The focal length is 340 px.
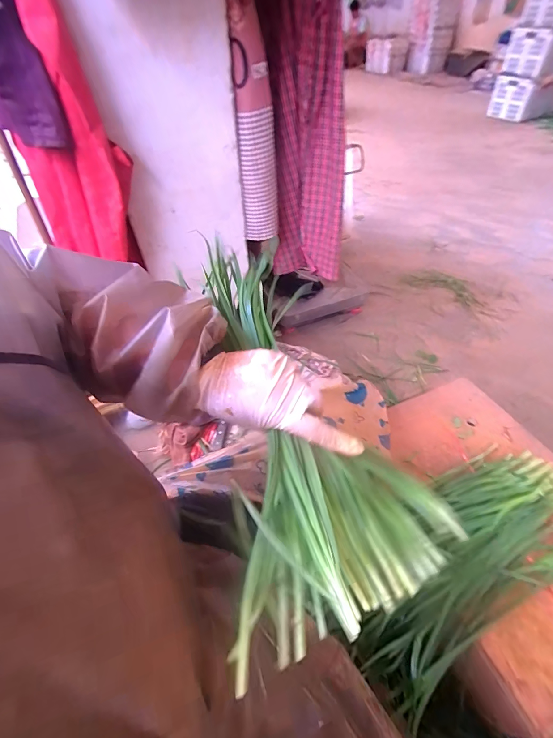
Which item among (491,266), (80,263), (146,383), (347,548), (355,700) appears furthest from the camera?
(491,266)

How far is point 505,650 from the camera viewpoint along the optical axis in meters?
0.481

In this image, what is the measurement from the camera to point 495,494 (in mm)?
586

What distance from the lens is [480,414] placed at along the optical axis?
2.508 feet

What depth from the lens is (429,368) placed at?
4.321ft

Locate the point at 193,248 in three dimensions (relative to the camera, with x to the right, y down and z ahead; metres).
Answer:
(-0.199, -0.291, 0.812)

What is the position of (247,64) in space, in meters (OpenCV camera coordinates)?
(-0.056, -0.593, 0.658)

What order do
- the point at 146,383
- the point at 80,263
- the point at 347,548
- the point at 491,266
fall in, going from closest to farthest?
1. the point at 347,548
2. the point at 146,383
3. the point at 80,263
4. the point at 491,266

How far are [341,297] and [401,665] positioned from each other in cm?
122.3

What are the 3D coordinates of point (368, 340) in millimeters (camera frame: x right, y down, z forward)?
(395, -124, 1442)

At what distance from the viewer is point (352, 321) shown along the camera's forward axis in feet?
5.036

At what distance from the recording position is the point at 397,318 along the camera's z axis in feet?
5.033

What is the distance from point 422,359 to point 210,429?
90.5 centimetres

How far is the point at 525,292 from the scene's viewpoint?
1719 millimetres

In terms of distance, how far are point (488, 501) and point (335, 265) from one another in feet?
2.267

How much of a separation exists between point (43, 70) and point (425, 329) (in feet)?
4.667

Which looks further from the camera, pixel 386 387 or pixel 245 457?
pixel 386 387

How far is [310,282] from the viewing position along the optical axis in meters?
1.439

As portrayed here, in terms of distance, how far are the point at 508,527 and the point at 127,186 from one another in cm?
91.5

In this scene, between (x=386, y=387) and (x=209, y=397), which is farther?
(x=386, y=387)

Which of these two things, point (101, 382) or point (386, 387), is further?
point (386, 387)

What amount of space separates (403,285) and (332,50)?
1.213 meters

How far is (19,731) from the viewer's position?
143mm
